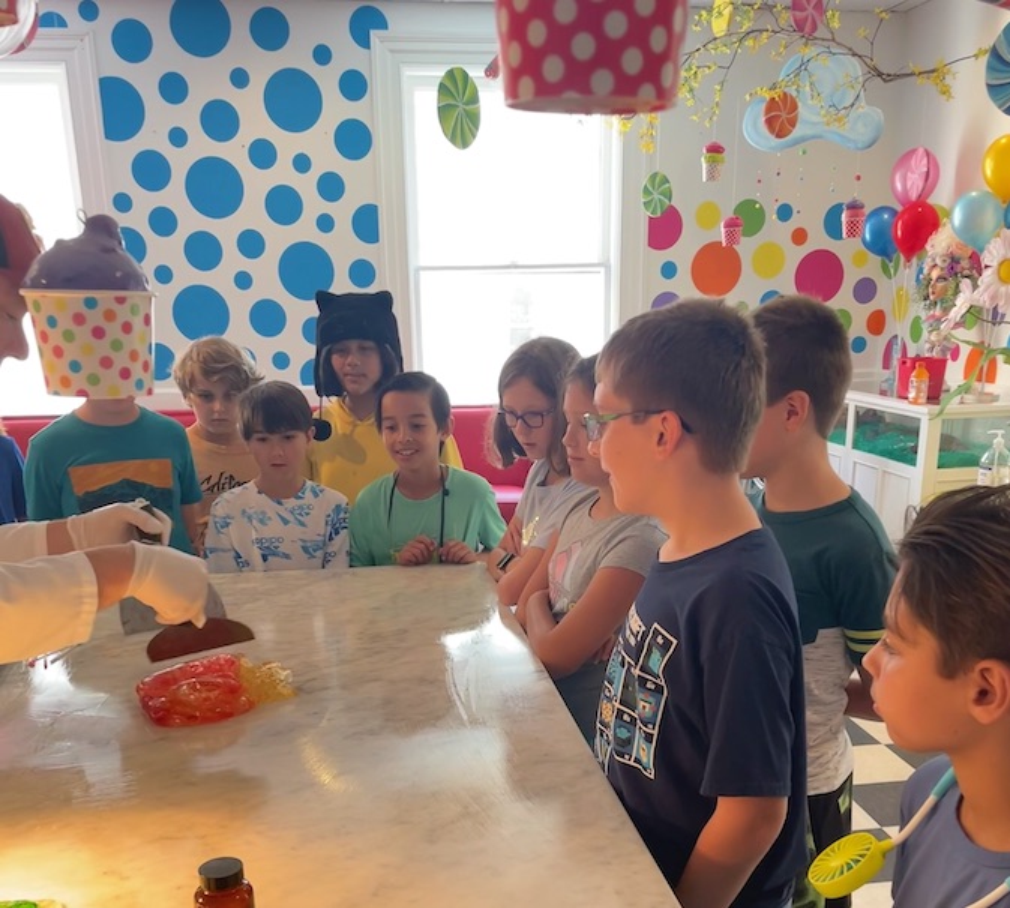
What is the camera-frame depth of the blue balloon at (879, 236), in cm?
450.4
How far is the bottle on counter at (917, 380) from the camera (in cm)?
405.5
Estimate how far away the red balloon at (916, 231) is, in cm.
419.9
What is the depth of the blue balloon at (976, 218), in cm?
376.0
